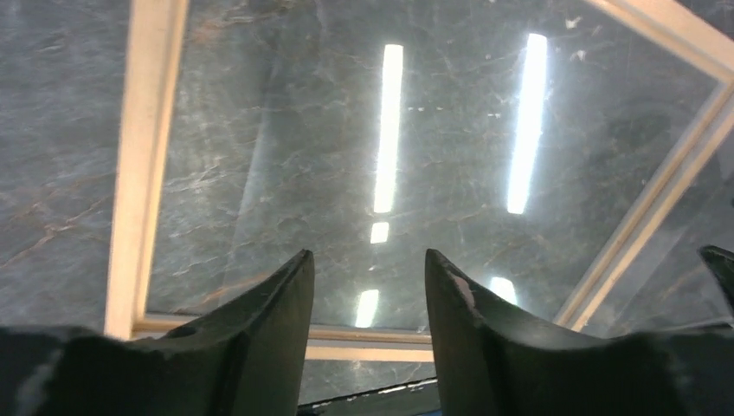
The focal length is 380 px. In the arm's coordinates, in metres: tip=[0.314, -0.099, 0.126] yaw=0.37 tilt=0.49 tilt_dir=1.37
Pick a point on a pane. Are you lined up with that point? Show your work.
Pane: pixel (286, 184)
Spot straight below the gripper: (320, 159)
Offset right in the picture: about -0.024 m
Offset up in the picture: about -0.014 m
Picture right, in the arm's axes = (cos(yaw), sin(yaw)) = (cos(0.37), sin(0.37)) = (0.932, 0.362)
Picture up, in the arm's axes = (-sin(yaw), cos(yaw)) = (-0.362, 0.932)
Move = offset right * picture right + offset up * picture up = -0.024 * (0.932, 0.362) + (-0.014) * (-0.362, 0.932) = (-0.017, -0.022) m
Goal = tip + move = (0.314, -0.099) + (-0.017, -0.022) = (0.297, -0.121) m
Length of the move = sqrt((-0.017)^2 + (-0.022)^2) = 0.028 m
Lined up (within 0.02 m)? 0.028 >= 0.02, so no
